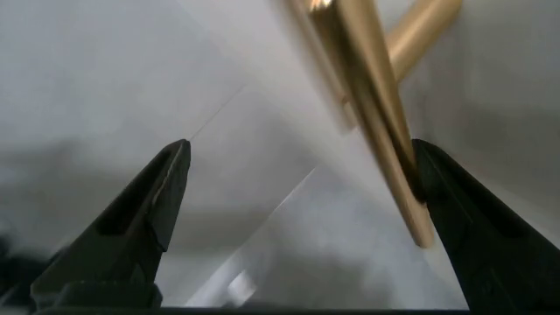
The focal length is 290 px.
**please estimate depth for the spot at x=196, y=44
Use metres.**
0.499 metres

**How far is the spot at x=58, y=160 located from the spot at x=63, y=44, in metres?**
0.199 metres

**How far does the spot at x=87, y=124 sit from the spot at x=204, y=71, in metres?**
0.217 metres

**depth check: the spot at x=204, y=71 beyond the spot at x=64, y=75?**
yes

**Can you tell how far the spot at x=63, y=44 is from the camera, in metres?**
0.401 metres

